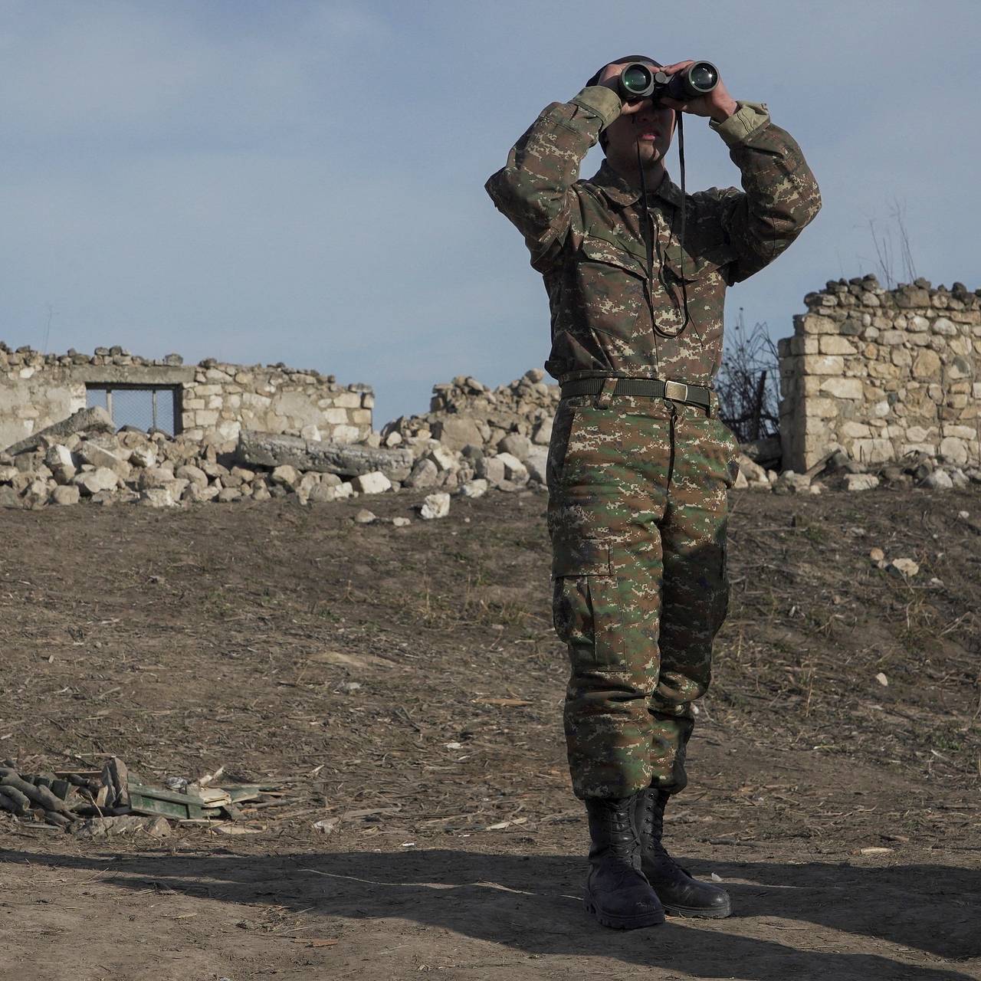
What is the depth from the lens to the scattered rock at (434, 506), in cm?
1003.9
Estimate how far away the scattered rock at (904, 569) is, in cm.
889.1
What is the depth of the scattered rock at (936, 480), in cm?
1091.4
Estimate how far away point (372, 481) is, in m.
11.17
